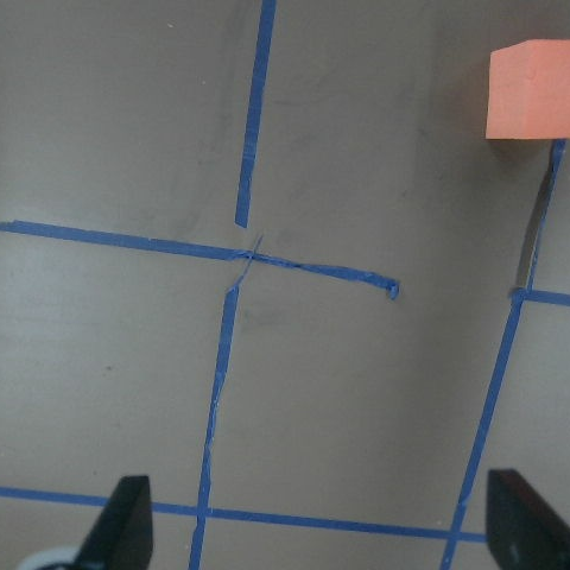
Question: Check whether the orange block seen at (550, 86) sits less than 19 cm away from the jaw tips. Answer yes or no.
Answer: no

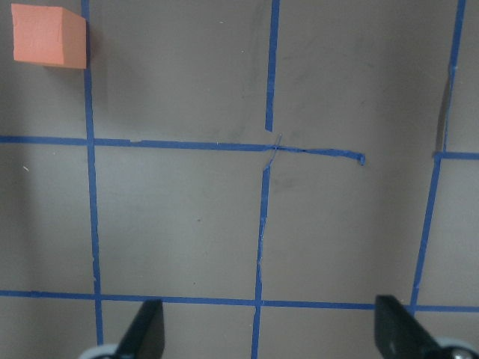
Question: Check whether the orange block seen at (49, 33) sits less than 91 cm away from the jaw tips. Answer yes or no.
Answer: yes

